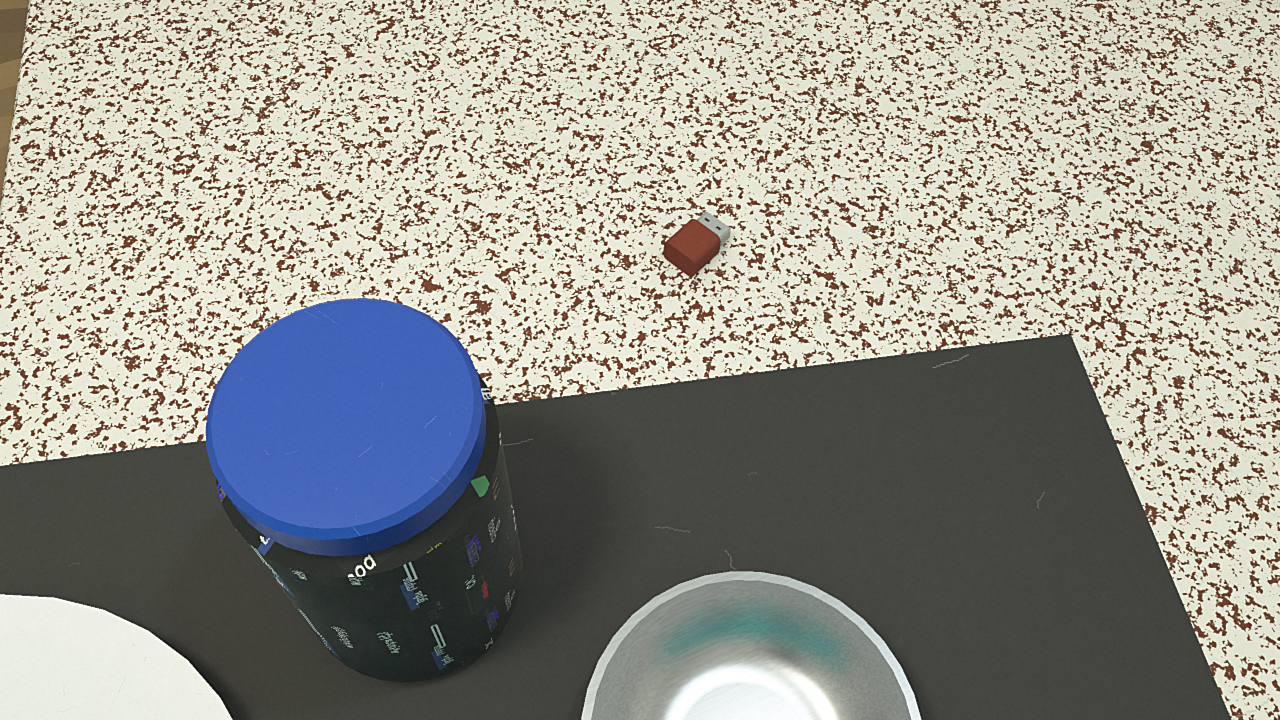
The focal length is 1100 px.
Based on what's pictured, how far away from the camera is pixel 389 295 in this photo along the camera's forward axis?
1.474 ft

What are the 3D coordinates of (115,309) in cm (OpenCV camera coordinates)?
(-21.0, -2.0, 44.2)

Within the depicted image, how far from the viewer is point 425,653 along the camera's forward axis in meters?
0.341

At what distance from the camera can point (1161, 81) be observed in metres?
0.524

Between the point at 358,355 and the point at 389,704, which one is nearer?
the point at 358,355

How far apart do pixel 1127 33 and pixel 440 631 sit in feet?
1.433

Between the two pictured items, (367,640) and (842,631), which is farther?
(842,631)

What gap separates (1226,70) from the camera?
1.736 feet

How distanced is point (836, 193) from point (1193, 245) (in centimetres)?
15.4

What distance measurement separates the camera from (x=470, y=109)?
0.502 meters

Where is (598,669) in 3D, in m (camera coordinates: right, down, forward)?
(-0.013, 0.097, 0.348)

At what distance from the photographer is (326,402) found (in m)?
0.279

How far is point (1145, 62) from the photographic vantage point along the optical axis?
0.530 metres

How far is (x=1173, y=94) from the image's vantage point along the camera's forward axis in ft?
1.706

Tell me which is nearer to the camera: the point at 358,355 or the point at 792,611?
the point at 358,355

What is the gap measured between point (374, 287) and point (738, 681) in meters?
0.213

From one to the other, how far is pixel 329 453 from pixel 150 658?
134 mm
